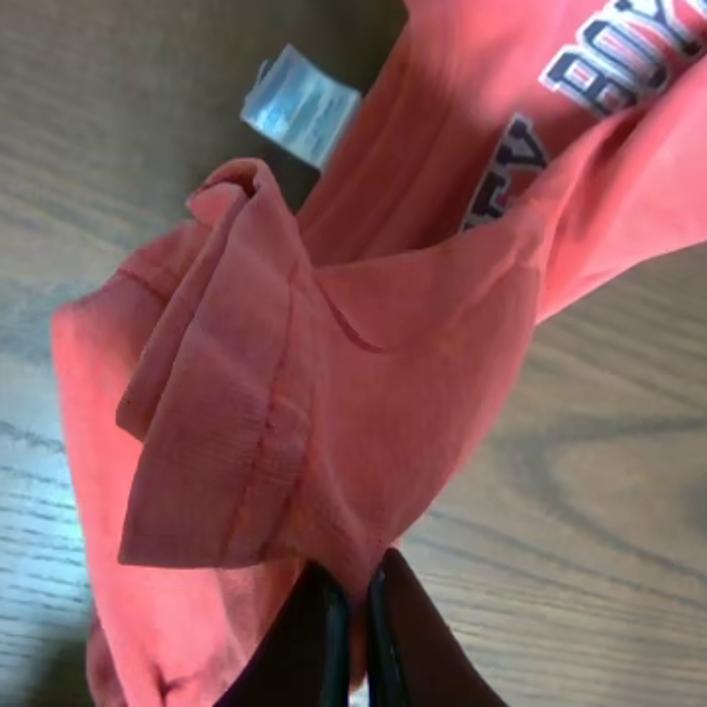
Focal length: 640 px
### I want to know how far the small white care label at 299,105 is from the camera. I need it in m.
0.244

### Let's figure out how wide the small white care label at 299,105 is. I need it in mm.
37

